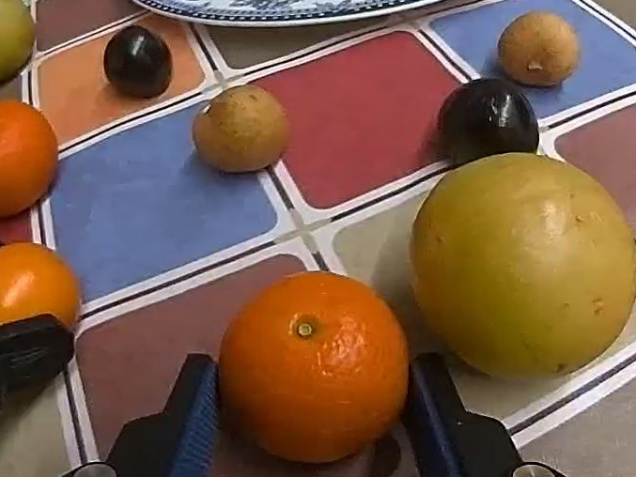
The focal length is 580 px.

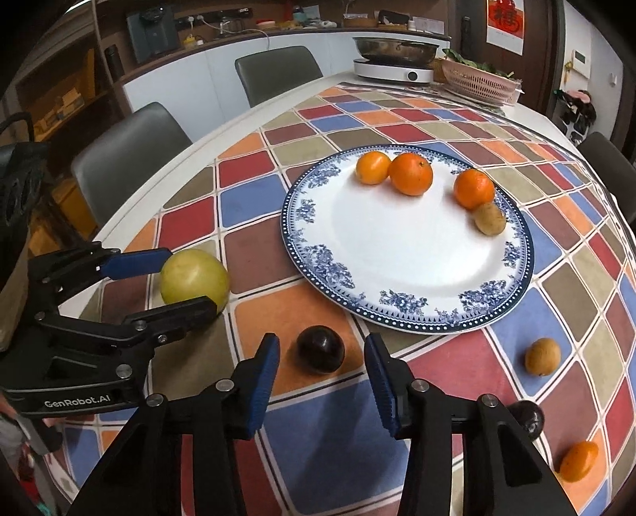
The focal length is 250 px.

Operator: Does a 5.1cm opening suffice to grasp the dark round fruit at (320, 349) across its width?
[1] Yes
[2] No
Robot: [1] Yes
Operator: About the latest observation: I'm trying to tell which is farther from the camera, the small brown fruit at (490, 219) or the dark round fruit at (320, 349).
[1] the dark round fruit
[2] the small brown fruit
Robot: [2] the small brown fruit
